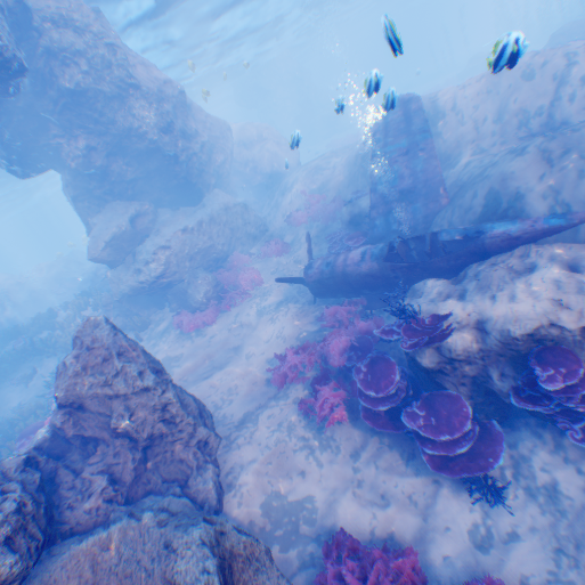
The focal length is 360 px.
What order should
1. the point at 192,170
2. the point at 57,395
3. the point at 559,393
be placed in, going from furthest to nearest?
1. the point at 192,170
2. the point at 57,395
3. the point at 559,393

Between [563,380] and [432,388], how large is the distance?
2.37 meters

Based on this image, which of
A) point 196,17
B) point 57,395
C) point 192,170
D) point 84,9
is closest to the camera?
point 57,395

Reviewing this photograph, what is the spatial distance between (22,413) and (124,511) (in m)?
10.8

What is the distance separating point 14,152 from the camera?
14.2 metres

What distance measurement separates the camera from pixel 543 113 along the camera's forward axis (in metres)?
11.1

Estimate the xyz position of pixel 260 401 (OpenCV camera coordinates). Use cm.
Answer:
(-89, 291, 983)

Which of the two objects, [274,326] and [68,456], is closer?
[68,456]

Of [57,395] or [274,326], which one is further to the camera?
[274,326]

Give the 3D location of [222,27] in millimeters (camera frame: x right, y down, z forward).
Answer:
(-5263, -19824, 26319)

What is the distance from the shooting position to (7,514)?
462 cm

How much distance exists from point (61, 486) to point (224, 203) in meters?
14.2

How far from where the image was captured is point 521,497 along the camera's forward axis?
6.35 meters

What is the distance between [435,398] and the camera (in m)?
7.20

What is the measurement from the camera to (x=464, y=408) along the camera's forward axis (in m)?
6.83

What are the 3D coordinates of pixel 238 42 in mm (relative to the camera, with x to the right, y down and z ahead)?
(-5047, -23200, 32775)

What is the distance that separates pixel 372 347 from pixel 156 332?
33.1ft

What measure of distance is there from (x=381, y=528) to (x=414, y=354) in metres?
3.16

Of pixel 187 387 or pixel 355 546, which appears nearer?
pixel 355 546

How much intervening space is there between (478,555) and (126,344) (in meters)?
7.24

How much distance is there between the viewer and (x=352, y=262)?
10.9 m

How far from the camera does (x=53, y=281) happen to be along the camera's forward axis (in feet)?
98.8

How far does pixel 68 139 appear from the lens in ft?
47.6
